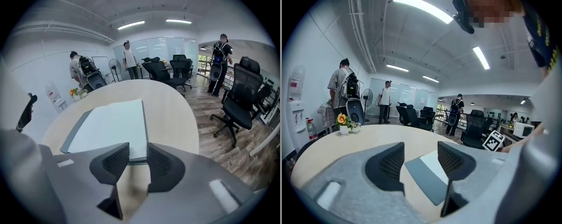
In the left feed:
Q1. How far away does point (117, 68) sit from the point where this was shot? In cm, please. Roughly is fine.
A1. 276 cm

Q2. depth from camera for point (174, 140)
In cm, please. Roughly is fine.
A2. 12 cm

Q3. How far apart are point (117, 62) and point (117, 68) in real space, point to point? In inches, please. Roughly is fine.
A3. 11 in

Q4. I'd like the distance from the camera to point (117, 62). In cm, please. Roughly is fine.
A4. 262 cm

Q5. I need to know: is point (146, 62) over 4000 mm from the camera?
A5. nope

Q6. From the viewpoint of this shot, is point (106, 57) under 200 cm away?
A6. nope

